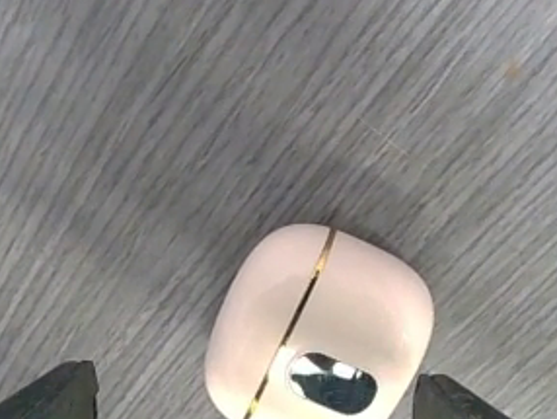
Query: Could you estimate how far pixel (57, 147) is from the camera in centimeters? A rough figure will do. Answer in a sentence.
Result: The depth of pixel (57, 147) is 18 cm.
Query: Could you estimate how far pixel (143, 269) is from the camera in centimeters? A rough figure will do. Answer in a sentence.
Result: The depth of pixel (143, 269) is 19 cm.
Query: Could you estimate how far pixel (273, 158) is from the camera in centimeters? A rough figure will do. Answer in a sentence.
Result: The depth of pixel (273, 158) is 17 cm.
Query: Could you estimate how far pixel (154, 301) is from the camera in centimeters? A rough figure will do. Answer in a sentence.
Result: The depth of pixel (154, 301) is 19 cm.
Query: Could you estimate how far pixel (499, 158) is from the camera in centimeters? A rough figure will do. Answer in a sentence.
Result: The depth of pixel (499, 158) is 16 cm.
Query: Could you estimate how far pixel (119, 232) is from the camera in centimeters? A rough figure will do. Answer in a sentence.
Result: The depth of pixel (119, 232) is 18 cm.
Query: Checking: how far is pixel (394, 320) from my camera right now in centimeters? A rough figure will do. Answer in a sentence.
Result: From where the picture was taken, pixel (394, 320) is about 16 cm away.
